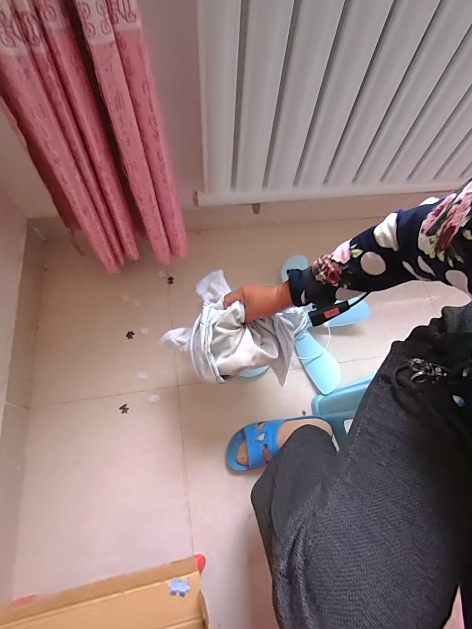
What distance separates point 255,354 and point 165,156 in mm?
390

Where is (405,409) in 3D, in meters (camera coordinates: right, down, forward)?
(0.182, 0.103, 0.310)

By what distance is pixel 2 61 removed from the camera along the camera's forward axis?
0.37m

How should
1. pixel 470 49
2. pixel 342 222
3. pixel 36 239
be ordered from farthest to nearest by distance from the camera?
pixel 342 222, pixel 36 239, pixel 470 49

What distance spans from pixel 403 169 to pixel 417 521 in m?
0.87

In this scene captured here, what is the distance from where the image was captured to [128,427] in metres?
0.68

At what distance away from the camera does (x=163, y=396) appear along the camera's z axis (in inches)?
28.26

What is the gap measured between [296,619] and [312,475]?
0.14 metres

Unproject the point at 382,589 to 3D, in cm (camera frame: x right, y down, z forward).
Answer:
(11.5, 21.6, 21.9)

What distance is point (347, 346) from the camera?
2.680ft

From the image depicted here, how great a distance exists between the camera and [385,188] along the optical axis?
841mm

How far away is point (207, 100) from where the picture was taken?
60.5 cm

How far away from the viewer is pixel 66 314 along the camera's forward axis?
0.79 metres

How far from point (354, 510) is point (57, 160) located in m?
0.62

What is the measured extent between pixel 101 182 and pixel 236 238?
491 millimetres

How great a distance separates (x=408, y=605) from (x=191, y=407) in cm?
55.4

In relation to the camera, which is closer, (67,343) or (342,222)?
(67,343)

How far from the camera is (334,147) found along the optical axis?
87.5 centimetres

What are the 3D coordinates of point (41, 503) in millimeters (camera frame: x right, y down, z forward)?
(-403, 396, 590)

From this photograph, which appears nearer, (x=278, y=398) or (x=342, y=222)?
(x=278, y=398)

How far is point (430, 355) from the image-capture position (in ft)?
1.15

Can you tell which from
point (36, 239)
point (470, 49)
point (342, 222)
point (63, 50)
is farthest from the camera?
point (342, 222)
